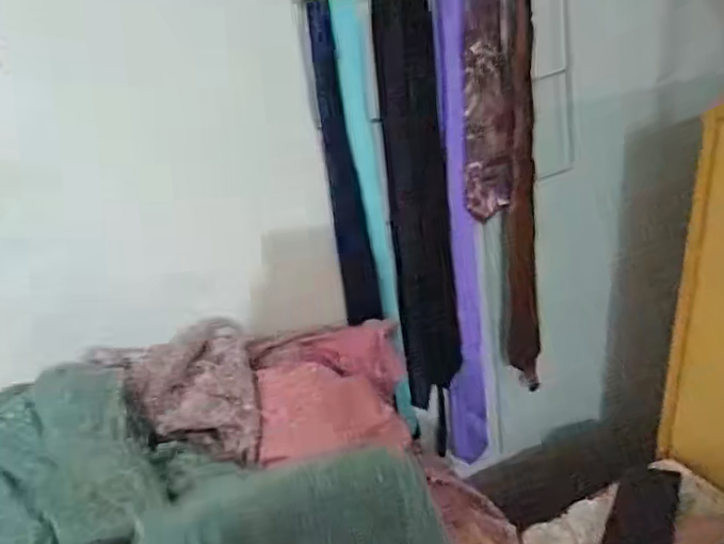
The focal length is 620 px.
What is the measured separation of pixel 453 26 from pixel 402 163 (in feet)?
0.666

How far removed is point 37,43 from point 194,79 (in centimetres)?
22.3

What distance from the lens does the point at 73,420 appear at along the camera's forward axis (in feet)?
2.457

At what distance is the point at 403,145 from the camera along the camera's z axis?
926 millimetres

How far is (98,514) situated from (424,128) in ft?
2.158

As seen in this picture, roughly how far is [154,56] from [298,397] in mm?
602

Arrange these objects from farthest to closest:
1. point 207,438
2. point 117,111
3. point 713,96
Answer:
point 713,96 → point 117,111 → point 207,438

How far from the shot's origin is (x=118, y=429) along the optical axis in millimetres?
718

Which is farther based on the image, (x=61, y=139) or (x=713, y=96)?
(x=713, y=96)

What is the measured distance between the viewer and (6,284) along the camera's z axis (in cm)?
91.6

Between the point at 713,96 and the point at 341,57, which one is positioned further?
the point at 713,96

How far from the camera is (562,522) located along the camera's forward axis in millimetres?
910

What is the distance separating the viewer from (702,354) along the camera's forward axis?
1.034 meters

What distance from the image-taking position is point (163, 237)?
103.0 centimetres

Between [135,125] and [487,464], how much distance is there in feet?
2.949

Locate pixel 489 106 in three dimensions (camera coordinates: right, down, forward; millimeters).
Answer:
(191, -247, 926)

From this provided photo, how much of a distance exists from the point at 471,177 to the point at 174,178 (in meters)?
0.482

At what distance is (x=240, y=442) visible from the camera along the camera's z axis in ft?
2.542

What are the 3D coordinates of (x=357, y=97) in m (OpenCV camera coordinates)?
(-0.005, -0.239, 0.865)

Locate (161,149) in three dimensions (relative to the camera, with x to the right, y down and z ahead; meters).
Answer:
(-0.323, -0.197, 1.034)

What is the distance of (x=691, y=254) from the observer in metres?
0.999

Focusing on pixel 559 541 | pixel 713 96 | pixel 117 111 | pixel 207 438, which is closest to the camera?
pixel 207 438

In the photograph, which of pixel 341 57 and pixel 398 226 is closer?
pixel 341 57
